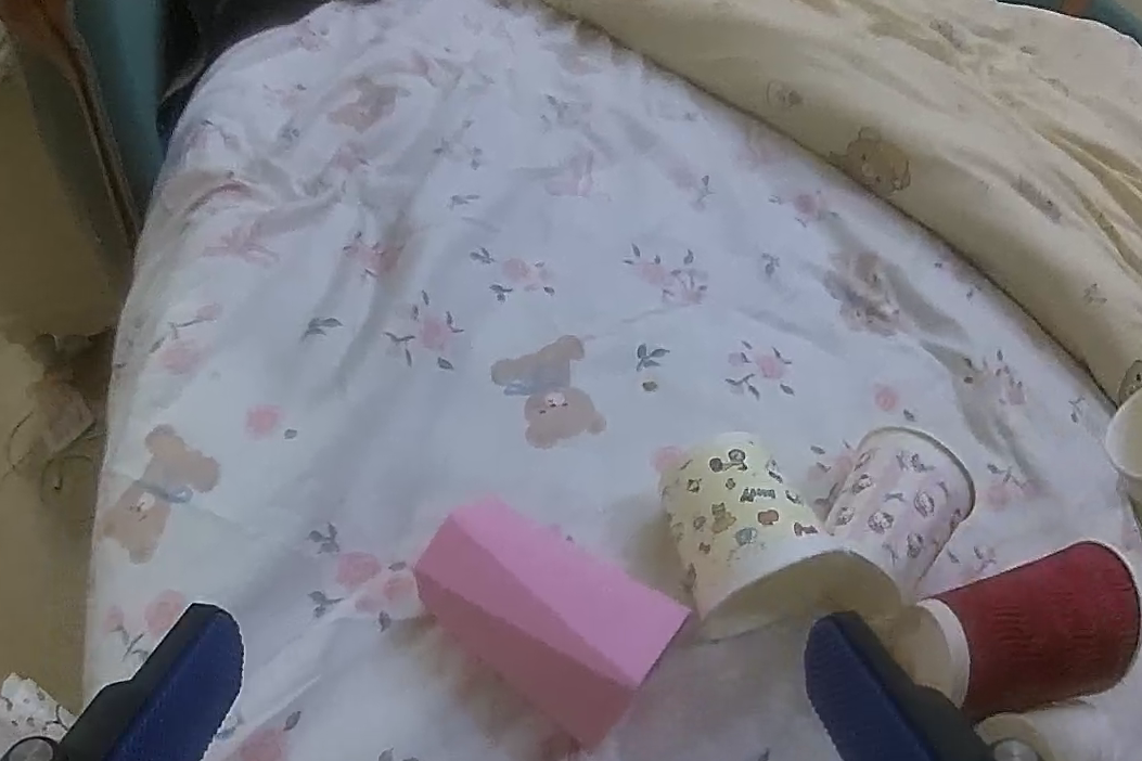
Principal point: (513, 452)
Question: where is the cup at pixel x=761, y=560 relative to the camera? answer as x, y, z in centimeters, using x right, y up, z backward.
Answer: (9.0, -5.1, -23.4)

